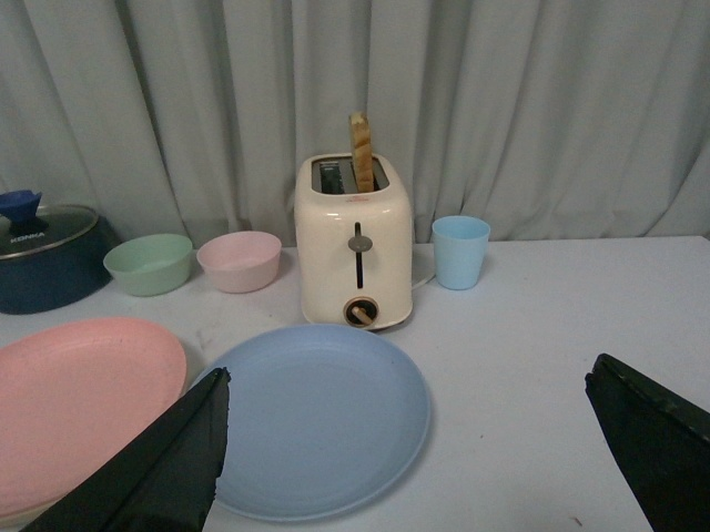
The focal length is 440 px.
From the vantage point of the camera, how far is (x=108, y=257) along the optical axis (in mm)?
621

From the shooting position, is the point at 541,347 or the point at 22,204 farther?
the point at 22,204

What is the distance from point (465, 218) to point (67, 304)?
0.563 metres

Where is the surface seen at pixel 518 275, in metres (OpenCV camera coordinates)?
(0.236, 0.006, 0.638)

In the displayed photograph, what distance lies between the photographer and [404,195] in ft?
1.562

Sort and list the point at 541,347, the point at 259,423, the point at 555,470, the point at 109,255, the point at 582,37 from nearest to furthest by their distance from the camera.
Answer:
the point at 555,470 < the point at 259,423 < the point at 541,347 < the point at 582,37 < the point at 109,255

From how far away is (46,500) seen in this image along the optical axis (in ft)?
1.131

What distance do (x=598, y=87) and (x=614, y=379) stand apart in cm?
62.2

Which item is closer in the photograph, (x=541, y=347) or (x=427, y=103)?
(x=541, y=347)

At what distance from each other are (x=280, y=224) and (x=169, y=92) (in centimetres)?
23.7

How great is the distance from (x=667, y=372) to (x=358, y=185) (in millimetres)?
388

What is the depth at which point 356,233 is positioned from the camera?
1.468ft

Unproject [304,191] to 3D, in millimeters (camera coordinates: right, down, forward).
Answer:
(-57, -90, 494)

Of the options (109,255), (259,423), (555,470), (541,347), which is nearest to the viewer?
(555,470)

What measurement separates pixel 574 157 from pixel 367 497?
1.803ft

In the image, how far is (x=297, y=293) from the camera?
61.4cm

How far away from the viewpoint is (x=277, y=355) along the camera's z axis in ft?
1.592

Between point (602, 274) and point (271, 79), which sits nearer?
point (271, 79)

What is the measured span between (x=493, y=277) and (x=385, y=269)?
0.229 meters

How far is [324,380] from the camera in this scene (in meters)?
0.457

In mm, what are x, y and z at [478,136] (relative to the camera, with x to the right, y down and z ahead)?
(170, -187, 611)

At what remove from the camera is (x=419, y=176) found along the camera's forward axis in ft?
2.131

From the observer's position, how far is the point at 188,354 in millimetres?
508
